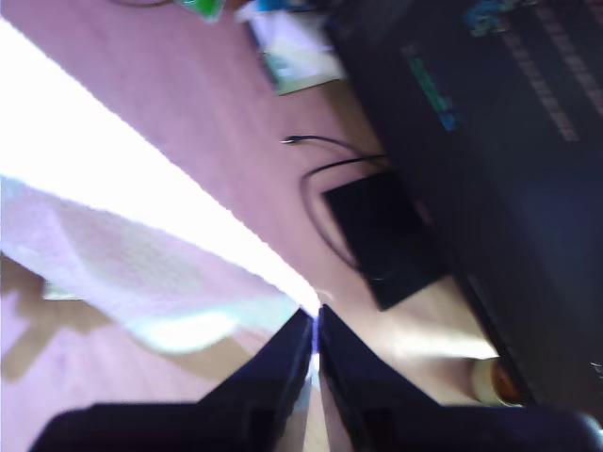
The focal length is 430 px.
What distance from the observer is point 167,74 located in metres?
0.550

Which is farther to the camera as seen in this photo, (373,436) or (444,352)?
(444,352)

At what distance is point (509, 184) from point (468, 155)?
5.0 cm

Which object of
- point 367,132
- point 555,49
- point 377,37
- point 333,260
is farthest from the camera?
point 367,132

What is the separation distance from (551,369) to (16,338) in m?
0.517

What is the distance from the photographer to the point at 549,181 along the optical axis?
38.7 cm

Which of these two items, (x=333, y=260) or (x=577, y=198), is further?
(x=333, y=260)

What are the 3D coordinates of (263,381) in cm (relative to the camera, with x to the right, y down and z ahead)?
(-0.9, 3.1, 8.6)

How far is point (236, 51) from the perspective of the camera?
2.004ft

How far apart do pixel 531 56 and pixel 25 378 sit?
1.733 feet

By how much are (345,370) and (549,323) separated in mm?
410

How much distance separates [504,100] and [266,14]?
361 mm

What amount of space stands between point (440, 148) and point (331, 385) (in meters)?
0.411

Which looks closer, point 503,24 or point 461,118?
point 503,24

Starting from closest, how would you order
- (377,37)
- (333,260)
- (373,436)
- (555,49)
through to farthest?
1. (373,436)
2. (555,49)
3. (377,37)
4. (333,260)

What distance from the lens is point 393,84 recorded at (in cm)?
49.0

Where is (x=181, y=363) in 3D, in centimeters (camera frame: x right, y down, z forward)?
(-12.9, 13.8, 43.7)

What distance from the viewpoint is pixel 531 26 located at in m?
0.366

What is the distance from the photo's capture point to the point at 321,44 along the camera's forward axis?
1.954 ft

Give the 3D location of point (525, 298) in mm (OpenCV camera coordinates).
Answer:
(221, 71, 436)

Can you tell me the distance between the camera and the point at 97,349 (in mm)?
411

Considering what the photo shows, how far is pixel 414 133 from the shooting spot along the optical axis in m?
0.487

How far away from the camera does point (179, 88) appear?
0.551 meters
